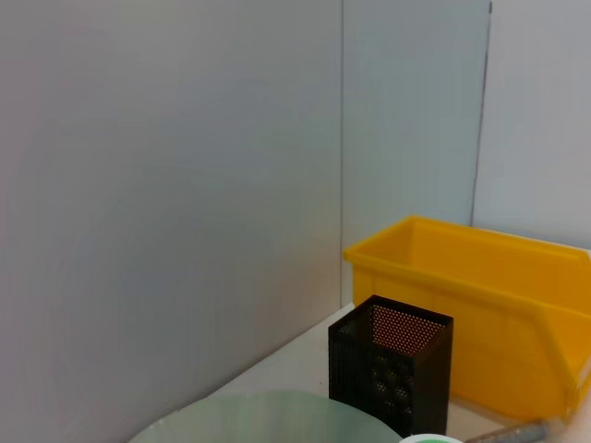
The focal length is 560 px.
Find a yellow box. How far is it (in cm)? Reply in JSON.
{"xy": [534, 341], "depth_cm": 45.0}
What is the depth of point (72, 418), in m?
0.43
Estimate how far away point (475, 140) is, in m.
0.94
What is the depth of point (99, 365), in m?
0.44
